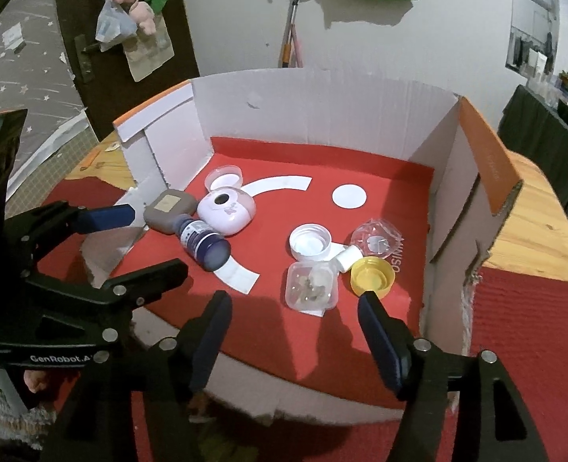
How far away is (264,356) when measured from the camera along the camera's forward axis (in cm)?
13.9

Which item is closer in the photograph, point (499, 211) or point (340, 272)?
point (499, 211)

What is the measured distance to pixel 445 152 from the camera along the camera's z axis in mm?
176

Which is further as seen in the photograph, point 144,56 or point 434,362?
point 144,56

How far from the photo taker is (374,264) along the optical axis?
0.165 metres

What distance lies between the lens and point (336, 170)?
24.4 cm

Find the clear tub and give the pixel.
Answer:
(312, 286)

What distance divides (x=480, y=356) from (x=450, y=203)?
5.21 inches

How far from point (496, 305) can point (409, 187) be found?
138mm

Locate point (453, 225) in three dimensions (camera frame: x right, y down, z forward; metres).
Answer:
(0.116, -0.004, 0.140)

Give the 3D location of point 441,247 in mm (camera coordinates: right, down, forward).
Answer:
(118, 12, 157)

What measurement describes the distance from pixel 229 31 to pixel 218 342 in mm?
1407

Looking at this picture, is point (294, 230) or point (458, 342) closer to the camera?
point (458, 342)

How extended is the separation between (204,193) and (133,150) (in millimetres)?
90

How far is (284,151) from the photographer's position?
254 mm

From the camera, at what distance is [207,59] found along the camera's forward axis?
113.8cm

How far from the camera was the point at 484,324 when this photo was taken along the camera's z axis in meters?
0.128

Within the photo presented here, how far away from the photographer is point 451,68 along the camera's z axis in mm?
683
